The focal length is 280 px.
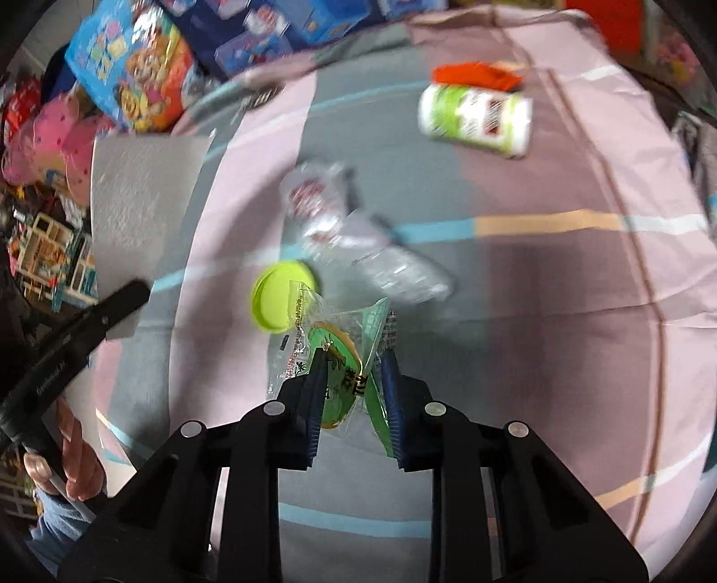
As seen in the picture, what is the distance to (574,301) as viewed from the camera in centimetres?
14.1

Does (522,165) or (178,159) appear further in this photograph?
(522,165)

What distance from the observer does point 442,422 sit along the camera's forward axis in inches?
2.83

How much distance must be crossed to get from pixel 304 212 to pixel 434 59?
0.919ft

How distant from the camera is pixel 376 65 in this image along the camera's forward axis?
284 mm

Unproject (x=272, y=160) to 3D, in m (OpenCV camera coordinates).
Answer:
(-0.095, -0.148, 0.283)

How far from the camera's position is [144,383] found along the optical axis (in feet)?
0.81

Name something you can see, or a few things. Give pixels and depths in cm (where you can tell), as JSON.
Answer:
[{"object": "crushed clear bottle", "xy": [358, 238]}, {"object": "orange wrapper", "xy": [475, 74], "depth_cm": 16.5}, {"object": "green-white canister", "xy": [477, 119], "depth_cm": 16.7}, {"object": "yellow-green lid", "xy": [275, 303], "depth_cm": 21.3}]

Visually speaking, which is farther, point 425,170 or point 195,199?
point 195,199

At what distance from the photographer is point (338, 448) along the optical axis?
16.3 centimetres

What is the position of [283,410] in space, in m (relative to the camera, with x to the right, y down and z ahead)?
(-0.021, 0.037, 0.076)

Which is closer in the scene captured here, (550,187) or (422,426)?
(422,426)

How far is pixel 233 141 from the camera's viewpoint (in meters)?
0.34

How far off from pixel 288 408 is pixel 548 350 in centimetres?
15.5

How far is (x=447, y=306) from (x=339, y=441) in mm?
115

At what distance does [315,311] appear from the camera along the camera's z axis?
5.45 inches

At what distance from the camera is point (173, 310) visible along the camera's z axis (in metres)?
0.26

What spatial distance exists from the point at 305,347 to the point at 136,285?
12.6 centimetres
